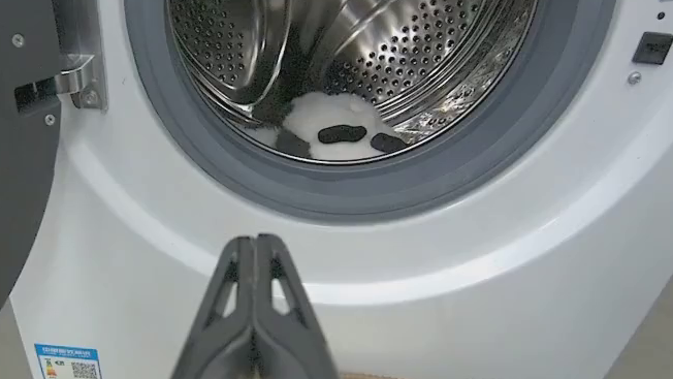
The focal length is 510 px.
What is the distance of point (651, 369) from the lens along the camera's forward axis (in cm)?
83.5

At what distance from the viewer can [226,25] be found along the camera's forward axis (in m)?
0.497

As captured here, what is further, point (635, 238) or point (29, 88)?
point (635, 238)

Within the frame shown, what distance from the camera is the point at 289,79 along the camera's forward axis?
54.2cm

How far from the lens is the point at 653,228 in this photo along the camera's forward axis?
495mm

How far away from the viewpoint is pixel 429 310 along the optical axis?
51.5 cm

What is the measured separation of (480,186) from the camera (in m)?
0.485

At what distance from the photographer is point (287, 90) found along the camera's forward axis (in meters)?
0.544

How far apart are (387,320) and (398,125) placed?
199 mm

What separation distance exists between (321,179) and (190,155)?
0.414ft

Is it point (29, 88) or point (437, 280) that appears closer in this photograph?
point (29, 88)

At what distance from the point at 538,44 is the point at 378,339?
30.6cm

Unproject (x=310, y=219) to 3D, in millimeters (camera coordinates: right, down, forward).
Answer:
(-26, 28, 487)

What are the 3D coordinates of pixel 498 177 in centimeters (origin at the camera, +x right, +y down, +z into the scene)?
(14.0, -1.0, 48.2)

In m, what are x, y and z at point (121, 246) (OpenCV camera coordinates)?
(-0.207, 0.053, 0.463)

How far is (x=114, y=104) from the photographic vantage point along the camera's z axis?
1.388 feet

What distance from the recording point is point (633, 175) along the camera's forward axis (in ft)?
1.550

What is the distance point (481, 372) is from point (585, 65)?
323 mm

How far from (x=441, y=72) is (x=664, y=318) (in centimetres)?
70.7

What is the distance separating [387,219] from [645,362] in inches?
24.11
